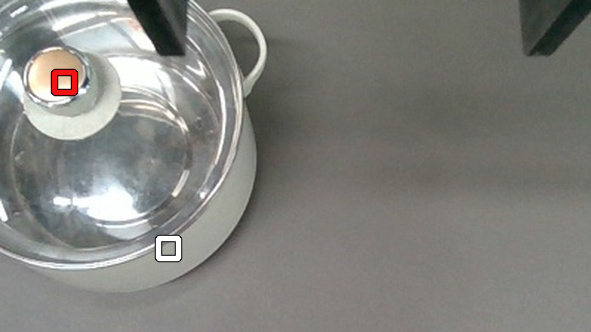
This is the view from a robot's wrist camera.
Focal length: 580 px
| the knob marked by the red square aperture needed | 4.2 cm |
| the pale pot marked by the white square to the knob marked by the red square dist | 13.7 cm |
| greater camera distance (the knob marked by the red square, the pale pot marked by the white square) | the pale pot |
